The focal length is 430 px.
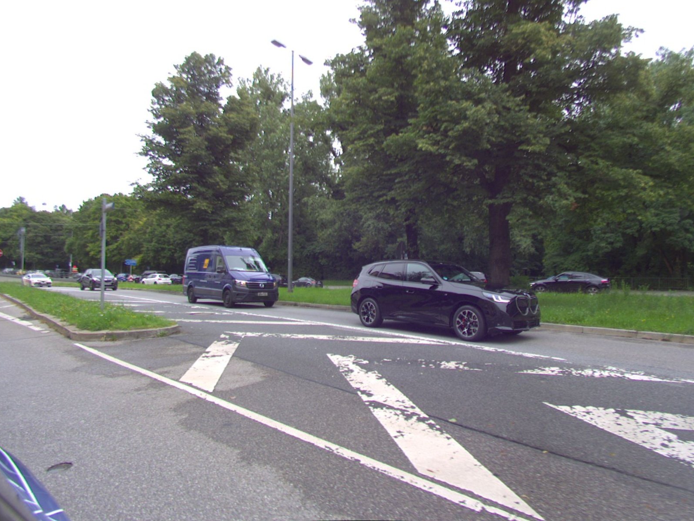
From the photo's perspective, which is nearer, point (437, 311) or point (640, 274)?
point (437, 311)

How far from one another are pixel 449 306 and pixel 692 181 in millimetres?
9982

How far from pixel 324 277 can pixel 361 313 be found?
167 feet

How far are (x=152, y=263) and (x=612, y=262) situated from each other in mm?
72579

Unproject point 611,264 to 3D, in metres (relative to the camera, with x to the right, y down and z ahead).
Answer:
(26.74, 0.42, 42.80)

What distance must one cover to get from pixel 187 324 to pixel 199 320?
113cm

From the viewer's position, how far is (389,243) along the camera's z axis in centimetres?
5882

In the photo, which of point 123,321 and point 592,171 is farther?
point 592,171

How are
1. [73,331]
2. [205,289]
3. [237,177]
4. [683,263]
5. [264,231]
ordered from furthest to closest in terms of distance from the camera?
[264,231] > [683,263] > [237,177] > [205,289] > [73,331]

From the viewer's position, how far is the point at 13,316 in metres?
13.1

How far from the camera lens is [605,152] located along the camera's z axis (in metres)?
12.9

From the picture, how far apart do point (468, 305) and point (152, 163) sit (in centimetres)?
2480

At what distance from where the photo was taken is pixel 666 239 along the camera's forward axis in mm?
34958

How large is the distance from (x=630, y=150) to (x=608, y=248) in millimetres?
23745

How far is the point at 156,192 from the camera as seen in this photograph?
28779 millimetres

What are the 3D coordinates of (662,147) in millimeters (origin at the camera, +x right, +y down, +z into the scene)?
(9923, -3434, 13255)

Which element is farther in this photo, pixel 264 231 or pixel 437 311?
pixel 264 231

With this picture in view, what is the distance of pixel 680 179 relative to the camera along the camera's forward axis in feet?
43.7

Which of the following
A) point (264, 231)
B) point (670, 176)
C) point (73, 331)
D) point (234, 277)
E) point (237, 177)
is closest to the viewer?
point (73, 331)

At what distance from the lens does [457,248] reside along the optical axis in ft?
149

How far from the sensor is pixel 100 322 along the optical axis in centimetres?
889

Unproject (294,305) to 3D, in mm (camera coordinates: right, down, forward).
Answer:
(-2303, 1906, 19030)

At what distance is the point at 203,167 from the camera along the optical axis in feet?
92.8
